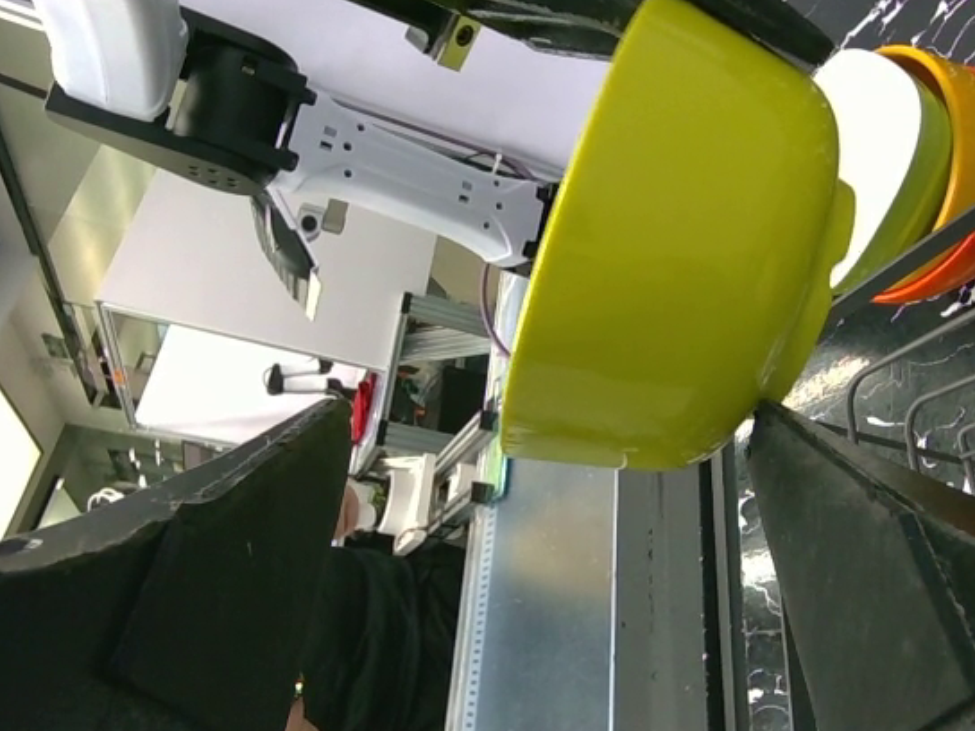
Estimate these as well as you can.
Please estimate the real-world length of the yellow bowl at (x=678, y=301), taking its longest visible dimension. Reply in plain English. I'd say 8.7 centimeters.
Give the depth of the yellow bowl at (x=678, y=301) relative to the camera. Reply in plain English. It's 11.9 centimeters away.
